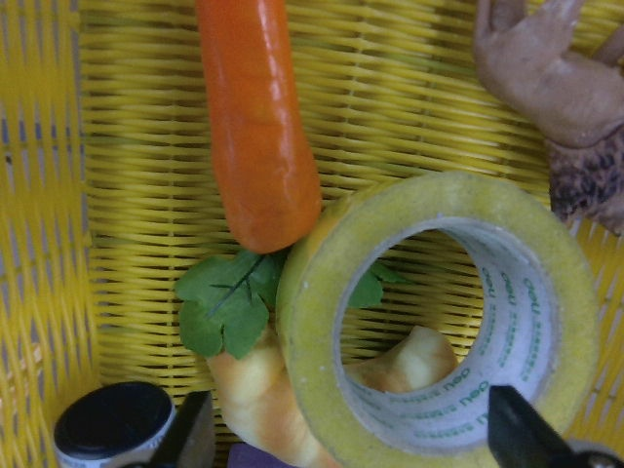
Before approaching the roll @ (536, 343), the arm must first move 7.0cm to the right and 1.7cm up.
